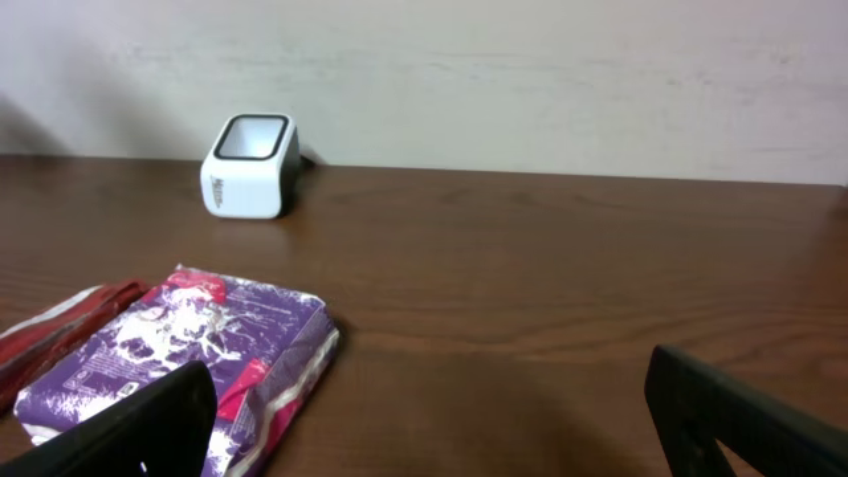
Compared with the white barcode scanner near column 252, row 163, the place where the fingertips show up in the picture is lower.
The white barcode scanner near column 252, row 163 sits 16.7 inches from the gripper's fingertips.
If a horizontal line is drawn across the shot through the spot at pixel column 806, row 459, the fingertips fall above it.
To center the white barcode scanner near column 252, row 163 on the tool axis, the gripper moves 7.2 inches to the left and 1.9 inches down.
